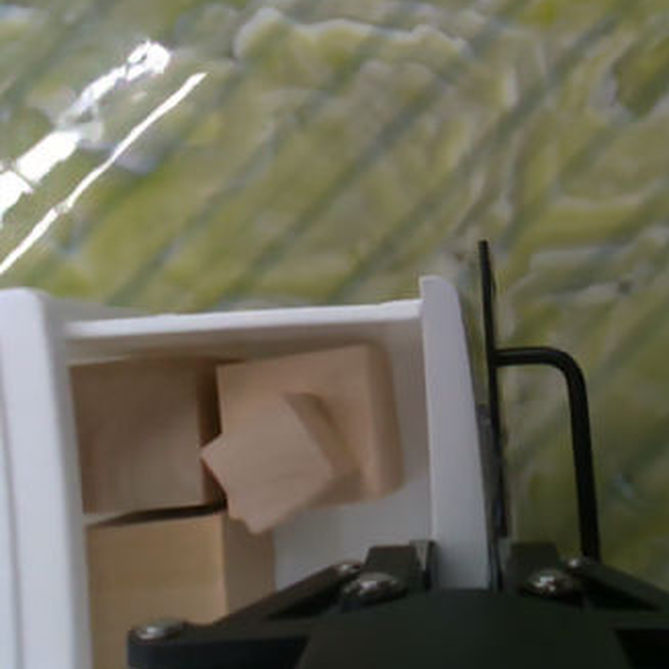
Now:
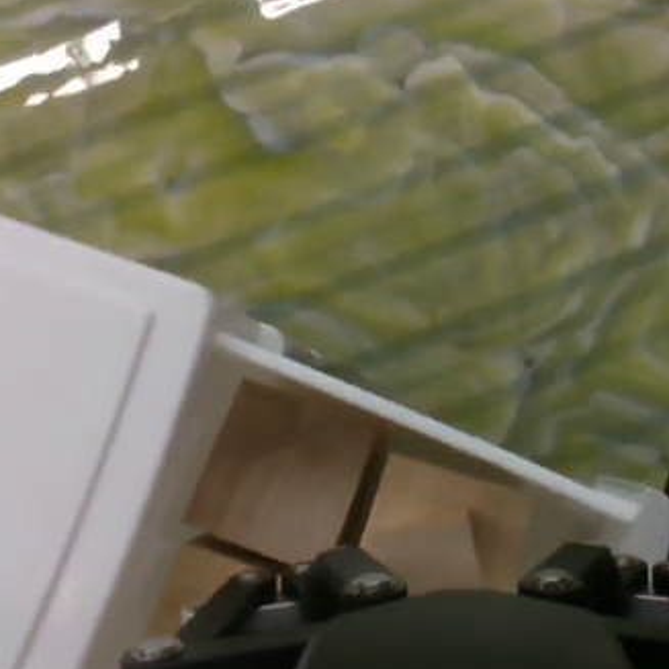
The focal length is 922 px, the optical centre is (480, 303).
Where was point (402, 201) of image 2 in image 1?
[279, 163]
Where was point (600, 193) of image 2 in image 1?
[457, 71]
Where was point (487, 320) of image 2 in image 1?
[405, 235]
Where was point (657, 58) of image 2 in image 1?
out of view
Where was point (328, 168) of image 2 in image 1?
[200, 164]
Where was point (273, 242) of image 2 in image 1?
[180, 254]
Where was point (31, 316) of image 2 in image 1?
out of view
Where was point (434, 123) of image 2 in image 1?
[277, 78]
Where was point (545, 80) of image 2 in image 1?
out of view
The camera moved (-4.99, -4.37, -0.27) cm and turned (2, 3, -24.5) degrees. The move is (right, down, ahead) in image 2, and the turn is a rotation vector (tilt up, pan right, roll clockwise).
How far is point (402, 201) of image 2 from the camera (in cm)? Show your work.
In image 1: (279, 163)
Lens distortion: small
Corrected for the turn = (279, 163) rotated by (-2, -3, 24.5) degrees = (301, 112)
Disparity in x = 301 - 402 = -101 px
Pixels from centre = 301 - 480 = -179 px
Depth = (focal length * move right - pixels from centre * move ahead) / disparity = (922 * (-4.99) - (-179) * (-0.27)) / (-101) = (-4600.78 - 48.33) / (-101) = -4649.11 / (-101) = 46.0 cm
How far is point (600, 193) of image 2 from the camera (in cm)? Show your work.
In image 1: (457, 71)
Lens distortion: small
Corrected for the turn = (457, 71) rotated by (-2, -3, 24.5) degrees = (501, 105)
Disparity in x = 501 - 600 = -99 px
Pixels from centre = 501 - 480 = 21 px
Depth = (focal length * move right - pixels from centre * move ahead) / disparity = (922 * (-4.99) - 21 * (-0.27)) / (-99) = (-4600.78 - (-5.67)) / (-99) = -4595.11 / (-99) = 46.4 cm
